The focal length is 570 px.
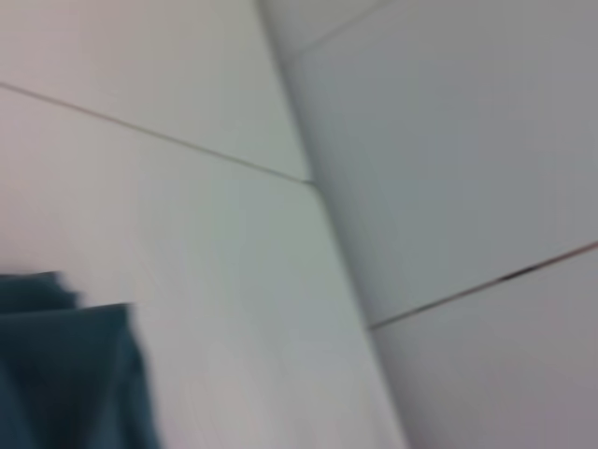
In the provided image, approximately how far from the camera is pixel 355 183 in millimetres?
743

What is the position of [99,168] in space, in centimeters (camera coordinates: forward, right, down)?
(39.6, -13.4, -4.1)

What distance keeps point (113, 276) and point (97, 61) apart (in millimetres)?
181

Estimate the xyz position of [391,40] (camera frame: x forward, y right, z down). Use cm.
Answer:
(72.6, 12.5, -23.8)

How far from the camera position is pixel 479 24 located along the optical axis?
675 mm

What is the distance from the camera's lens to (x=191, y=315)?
0.417 meters

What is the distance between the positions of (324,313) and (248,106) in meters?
0.253

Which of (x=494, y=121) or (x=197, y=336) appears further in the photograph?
(x=494, y=121)

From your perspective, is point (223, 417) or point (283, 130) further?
point (283, 130)

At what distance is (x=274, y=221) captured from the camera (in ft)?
1.962

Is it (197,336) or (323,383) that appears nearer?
(197,336)

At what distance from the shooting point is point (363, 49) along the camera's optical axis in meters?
0.743

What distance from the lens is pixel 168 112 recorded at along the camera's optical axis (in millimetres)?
502

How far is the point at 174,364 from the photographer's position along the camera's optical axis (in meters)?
0.381

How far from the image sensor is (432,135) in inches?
27.52

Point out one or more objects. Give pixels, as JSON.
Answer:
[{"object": "shirt", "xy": [65, 375]}]

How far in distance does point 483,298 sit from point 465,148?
17.9 cm

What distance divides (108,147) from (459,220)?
429 millimetres
